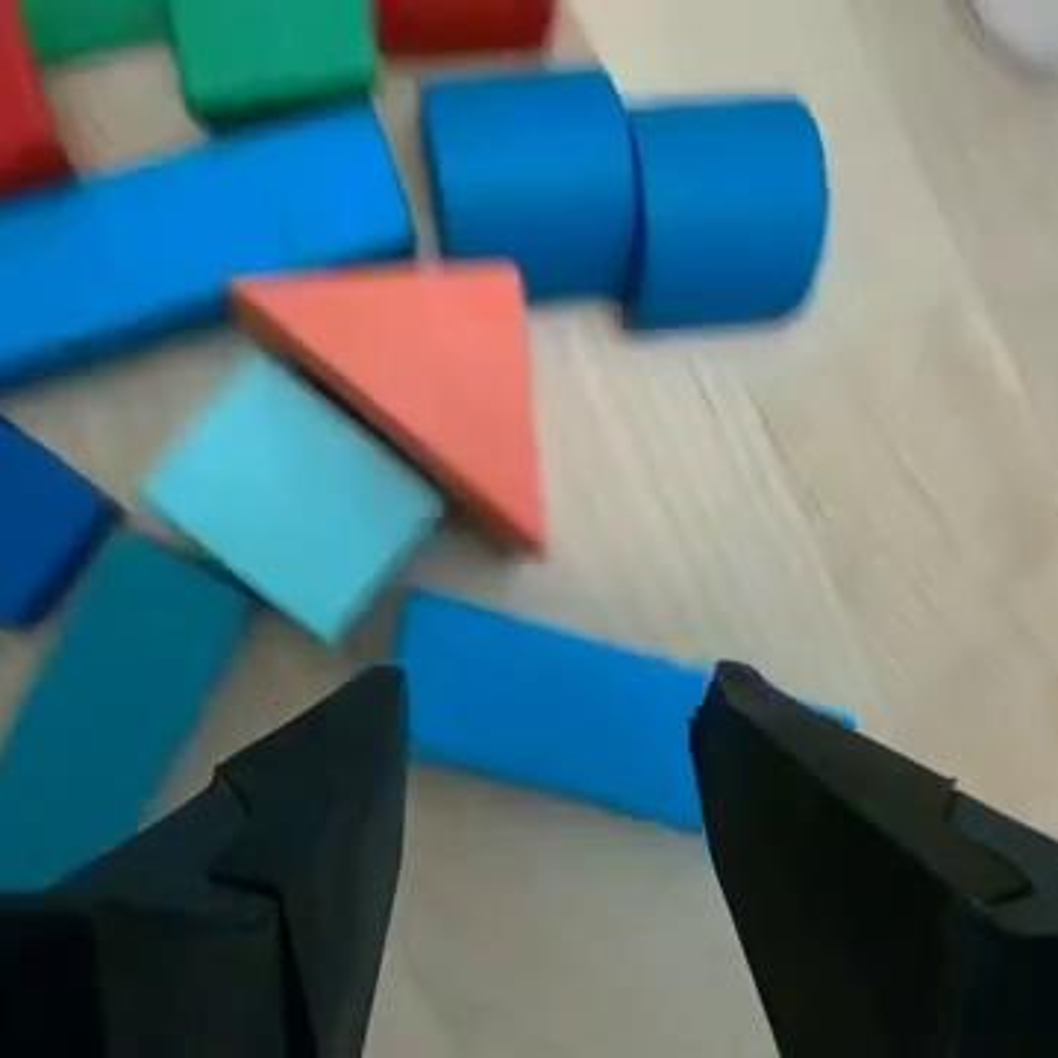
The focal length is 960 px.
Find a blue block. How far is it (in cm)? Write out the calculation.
Position in the image: (553, 709)
Edges: (533, 788), (574, 632)
Span in the image = sqrt((574 - 533)^2 + (788 - 632)^2) = 161 px
True span: about 2.5 cm
Depth = focal length * true span / span in the image = 960 * 2.5 / 161 = 14.9 cm
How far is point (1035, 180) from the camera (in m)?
0.174
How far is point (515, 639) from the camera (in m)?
0.148
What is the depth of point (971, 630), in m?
0.169
